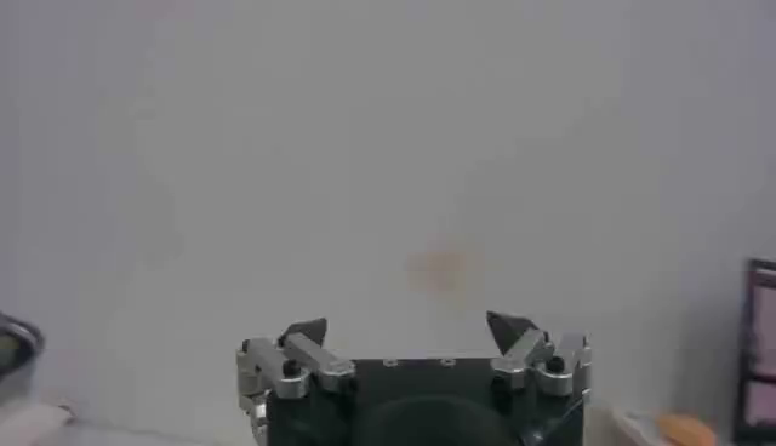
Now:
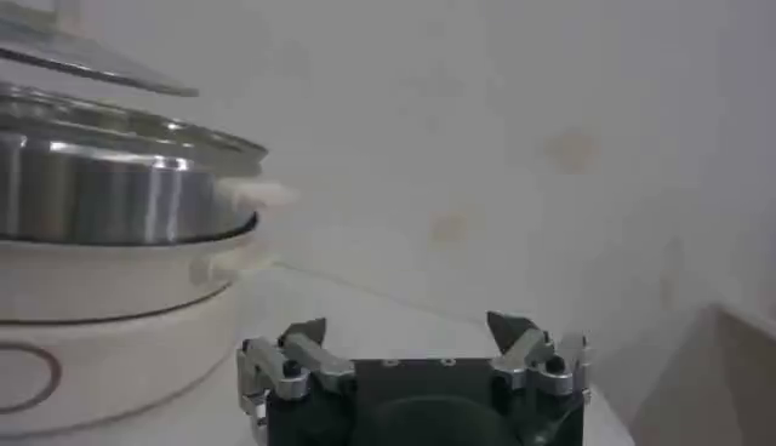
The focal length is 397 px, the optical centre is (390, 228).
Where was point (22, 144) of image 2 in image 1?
out of view
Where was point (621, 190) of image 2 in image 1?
[497, 307]
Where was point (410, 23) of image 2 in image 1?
[262, 154]
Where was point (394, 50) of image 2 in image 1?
[248, 181]
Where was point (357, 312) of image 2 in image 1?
out of view
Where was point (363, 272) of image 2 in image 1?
[233, 424]
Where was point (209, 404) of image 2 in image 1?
out of view
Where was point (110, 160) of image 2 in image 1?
out of view
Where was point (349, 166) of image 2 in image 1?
[209, 306]
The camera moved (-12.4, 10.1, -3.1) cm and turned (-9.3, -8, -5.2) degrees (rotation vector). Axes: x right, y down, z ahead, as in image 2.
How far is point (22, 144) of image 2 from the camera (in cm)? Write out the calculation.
In image 1: out of view, so can't triangulate
Estimated depth ≈ 22.3 cm
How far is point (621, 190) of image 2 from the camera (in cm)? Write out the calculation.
In image 1: (497, 307)
Lens distortion: small
With the camera's turn undone = (497, 307) rotated by (9.3, 8, 5.2) degrees = (551, 256)
Shift in x = 551 - 621 = -70 px
Pixels from centre = 551 - 390 = 161 px
Depth = (focal length · move right - pixels from centre · move ahead) / shift = (397 · (-12.4) - 161 · (-3.1)) / (-70) = (-4922.8 - (-499.1)) / (-70) = -4423.7 / (-70) = 63.2 cm
